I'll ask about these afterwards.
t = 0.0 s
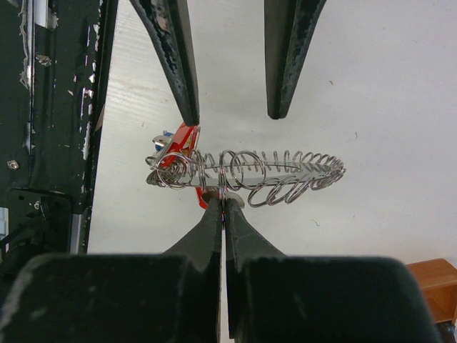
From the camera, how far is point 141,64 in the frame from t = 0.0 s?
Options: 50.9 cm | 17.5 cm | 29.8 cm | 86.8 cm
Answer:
29.8 cm
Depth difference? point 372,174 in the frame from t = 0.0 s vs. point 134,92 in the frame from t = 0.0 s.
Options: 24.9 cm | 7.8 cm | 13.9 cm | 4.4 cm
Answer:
7.8 cm
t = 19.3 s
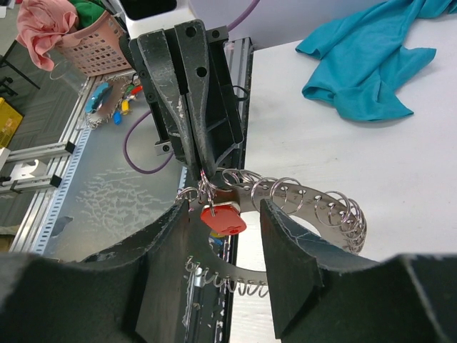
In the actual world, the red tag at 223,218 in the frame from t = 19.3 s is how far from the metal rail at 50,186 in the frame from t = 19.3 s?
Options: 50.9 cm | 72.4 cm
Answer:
72.4 cm
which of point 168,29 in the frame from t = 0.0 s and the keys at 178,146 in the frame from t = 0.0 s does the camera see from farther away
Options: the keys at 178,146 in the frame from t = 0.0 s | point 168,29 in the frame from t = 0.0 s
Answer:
the keys at 178,146 in the frame from t = 0.0 s
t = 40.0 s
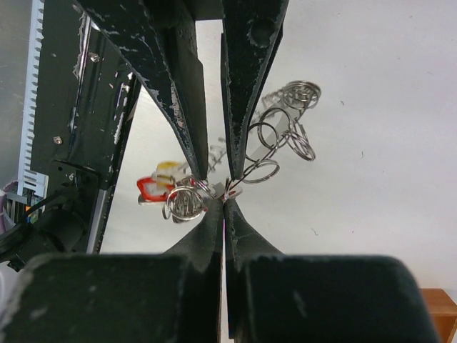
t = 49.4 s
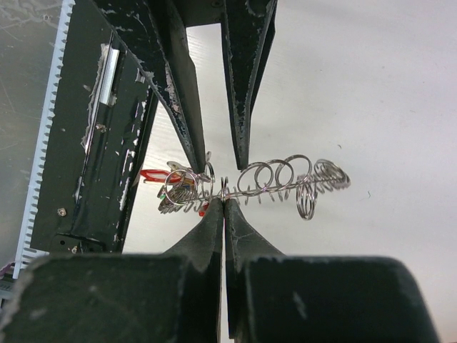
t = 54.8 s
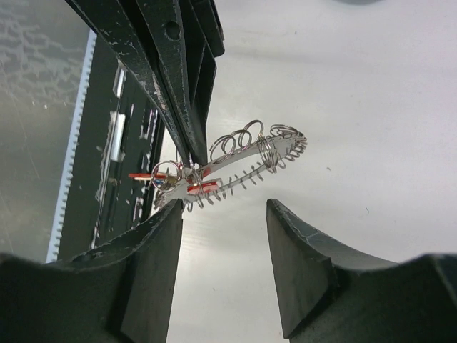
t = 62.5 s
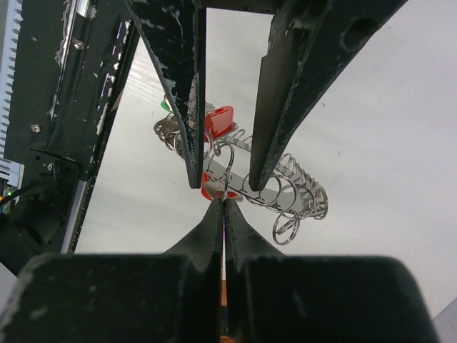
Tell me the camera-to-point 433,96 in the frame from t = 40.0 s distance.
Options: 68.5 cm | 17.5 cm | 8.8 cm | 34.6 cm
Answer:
34.6 cm
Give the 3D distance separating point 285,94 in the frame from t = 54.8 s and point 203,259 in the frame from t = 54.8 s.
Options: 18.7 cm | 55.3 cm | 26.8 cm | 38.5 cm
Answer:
26.8 cm
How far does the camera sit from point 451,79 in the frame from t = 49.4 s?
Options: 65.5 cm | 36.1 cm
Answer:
36.1 cm
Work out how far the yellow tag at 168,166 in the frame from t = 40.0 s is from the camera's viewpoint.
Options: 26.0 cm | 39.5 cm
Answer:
39.5 cm
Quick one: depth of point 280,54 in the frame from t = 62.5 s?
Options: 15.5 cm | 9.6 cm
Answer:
9.6 cm
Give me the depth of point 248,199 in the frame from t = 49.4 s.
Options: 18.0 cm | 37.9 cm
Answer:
37.9 cm
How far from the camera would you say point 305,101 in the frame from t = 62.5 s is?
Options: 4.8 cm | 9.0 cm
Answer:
9.0 cm
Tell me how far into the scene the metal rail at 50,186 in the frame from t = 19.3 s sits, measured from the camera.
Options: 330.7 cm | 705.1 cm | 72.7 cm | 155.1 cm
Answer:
72.7 cm
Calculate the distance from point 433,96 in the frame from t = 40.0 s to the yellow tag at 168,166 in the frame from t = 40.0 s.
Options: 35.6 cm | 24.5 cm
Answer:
35.6 cm
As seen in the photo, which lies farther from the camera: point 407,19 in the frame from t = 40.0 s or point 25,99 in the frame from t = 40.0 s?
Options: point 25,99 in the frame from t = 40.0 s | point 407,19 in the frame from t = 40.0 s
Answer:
point 25,99 in the frame from t = 40.0 s
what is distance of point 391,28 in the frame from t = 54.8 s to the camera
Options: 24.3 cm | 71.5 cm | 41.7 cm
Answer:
41.7 cm
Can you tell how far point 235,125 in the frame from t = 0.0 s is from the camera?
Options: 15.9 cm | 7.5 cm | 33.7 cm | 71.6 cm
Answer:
33.7 cm
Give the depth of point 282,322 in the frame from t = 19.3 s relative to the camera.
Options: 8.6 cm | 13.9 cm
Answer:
8.6 cm
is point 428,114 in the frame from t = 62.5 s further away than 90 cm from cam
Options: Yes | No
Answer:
No
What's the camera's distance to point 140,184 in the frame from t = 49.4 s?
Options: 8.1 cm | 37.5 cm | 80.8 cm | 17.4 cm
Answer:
37.5 cm
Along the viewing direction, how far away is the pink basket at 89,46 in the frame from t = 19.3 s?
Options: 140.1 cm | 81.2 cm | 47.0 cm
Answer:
81.2 cm
